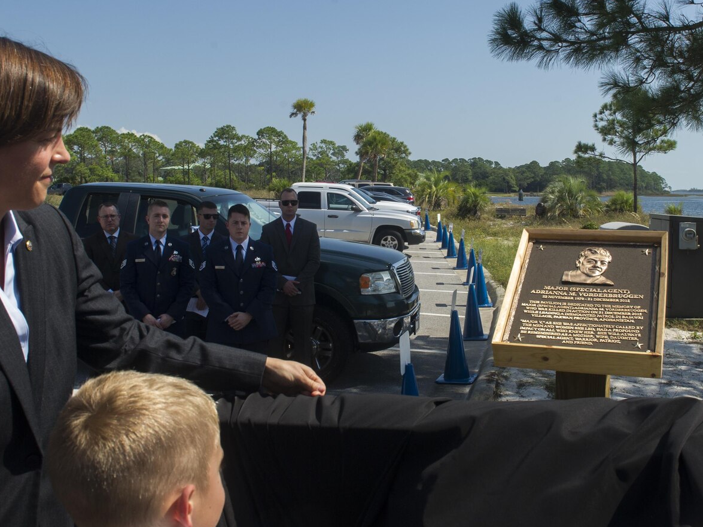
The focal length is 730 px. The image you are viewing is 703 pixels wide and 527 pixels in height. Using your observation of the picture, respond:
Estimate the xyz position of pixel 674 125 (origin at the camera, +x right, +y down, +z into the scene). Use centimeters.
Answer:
(348, -148, 752)

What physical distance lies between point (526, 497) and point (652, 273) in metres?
1.98

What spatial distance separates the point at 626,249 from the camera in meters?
3.59

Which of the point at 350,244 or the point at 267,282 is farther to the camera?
the point at 350,244

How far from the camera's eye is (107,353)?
219cm

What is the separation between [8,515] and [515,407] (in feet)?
4.09

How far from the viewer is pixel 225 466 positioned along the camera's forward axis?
7.05 feet

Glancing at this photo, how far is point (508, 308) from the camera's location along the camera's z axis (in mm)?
3472

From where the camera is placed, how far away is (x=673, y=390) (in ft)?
20.5

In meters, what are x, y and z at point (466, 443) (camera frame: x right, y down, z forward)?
(0.31, 0.48, 1.96)

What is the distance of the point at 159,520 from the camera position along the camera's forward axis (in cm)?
152

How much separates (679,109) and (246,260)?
15.5 ft

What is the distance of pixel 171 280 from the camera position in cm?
672

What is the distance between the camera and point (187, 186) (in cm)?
833

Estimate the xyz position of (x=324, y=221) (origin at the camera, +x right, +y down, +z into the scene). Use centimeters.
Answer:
(-70, -117, 1989)

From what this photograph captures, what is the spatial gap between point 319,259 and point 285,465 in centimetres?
492

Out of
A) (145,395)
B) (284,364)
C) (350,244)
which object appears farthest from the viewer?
(350,244)

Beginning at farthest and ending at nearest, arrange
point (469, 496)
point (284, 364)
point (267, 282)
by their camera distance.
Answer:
point (267, 282)
point (284, 364)
point (469, 496)

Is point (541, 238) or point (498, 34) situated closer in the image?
point (541, 238)

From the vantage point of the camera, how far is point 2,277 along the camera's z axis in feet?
5.88

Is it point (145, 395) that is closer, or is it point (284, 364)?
point (145, 395)

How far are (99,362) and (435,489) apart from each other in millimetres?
1035

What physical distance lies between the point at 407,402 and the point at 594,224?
24031 millimetres
